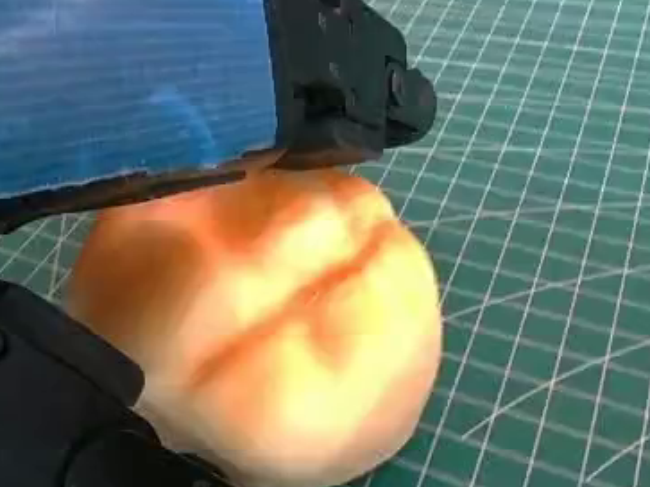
point x=618, y=301 z distance from camera - 166 mm
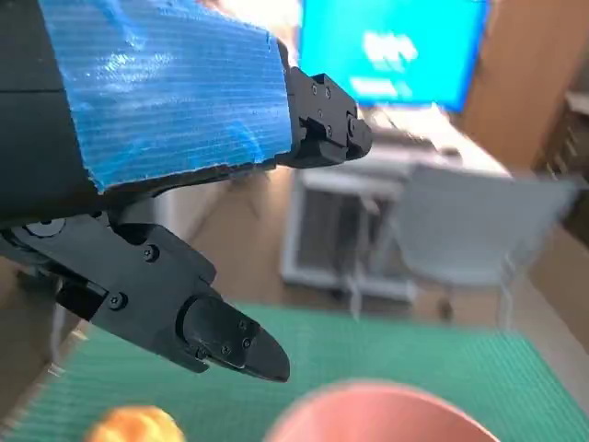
point x=571, y=87 z distance from camera - 3038 mm
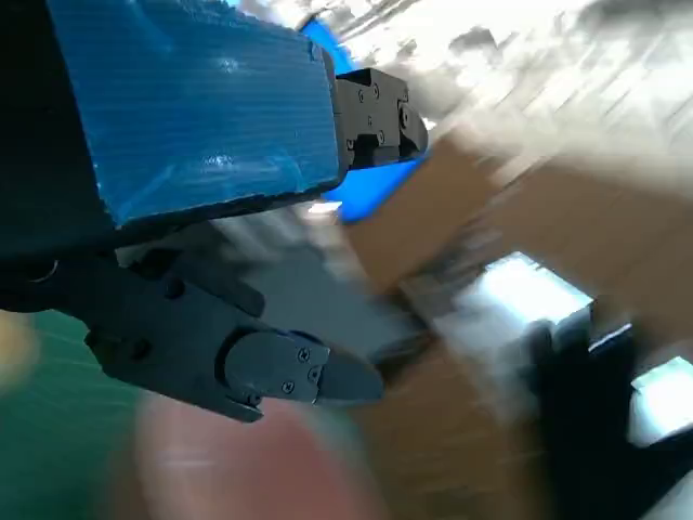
point x=24, y=431 z distance from camera - 259 mm
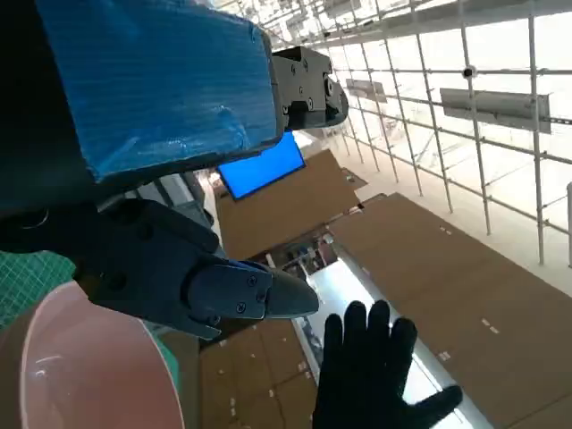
point x=518, y=138 z distance from camera - 2682 mm
